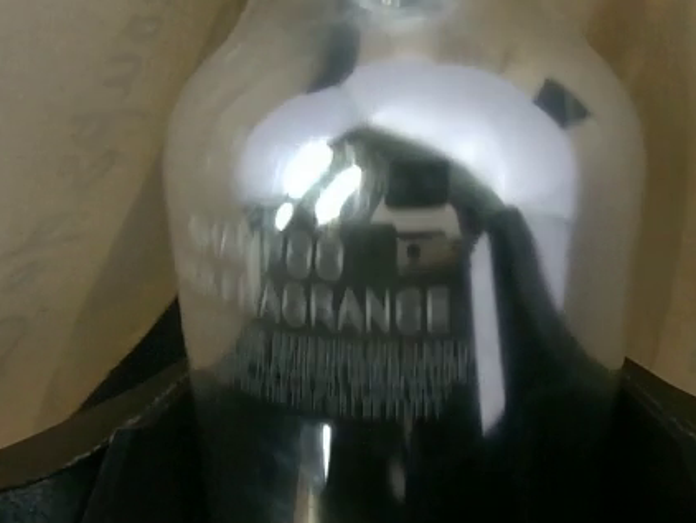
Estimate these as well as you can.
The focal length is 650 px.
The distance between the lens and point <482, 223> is 76mm.
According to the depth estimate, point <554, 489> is 86mm from the camera.
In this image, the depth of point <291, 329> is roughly 82mm.
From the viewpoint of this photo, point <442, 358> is 79mm away.
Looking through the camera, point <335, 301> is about 80mm away.
